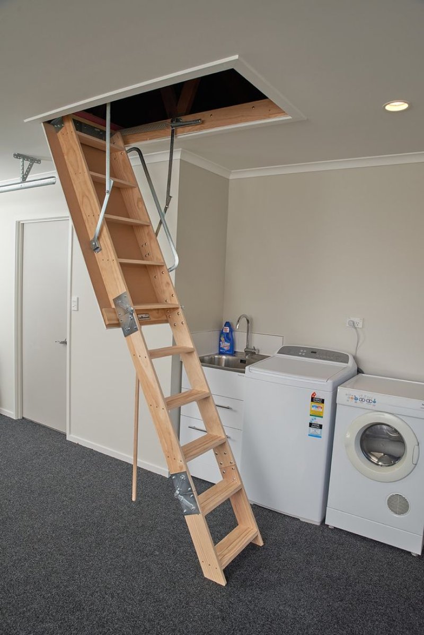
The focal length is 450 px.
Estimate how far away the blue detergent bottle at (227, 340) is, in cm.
377.9
